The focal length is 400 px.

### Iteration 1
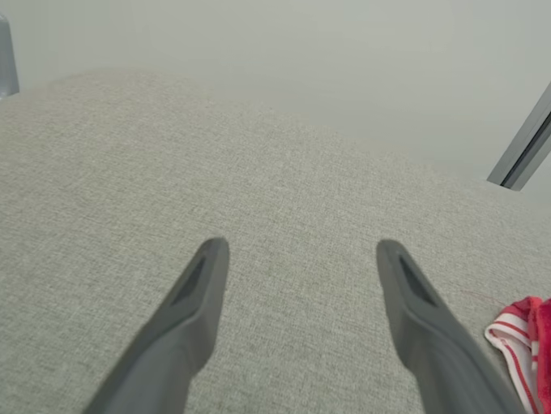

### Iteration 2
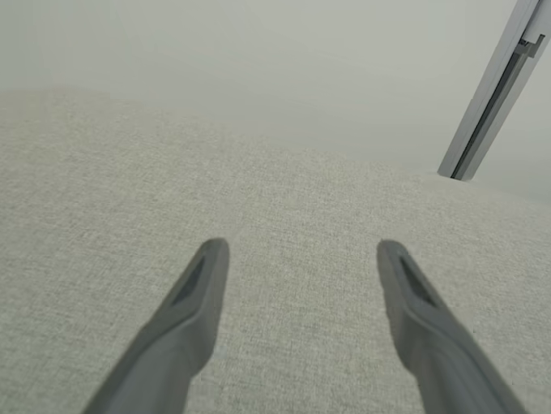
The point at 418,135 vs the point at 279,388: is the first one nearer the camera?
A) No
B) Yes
A

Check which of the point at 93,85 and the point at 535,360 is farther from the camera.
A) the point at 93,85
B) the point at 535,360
A

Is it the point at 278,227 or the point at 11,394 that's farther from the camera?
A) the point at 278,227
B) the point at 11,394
A

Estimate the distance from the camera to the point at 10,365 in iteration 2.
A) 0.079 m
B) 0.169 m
B

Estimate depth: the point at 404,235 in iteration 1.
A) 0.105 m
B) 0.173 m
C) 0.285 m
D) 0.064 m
C

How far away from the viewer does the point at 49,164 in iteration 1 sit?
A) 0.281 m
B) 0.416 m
A

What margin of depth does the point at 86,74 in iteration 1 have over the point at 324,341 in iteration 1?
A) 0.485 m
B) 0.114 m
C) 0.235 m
C

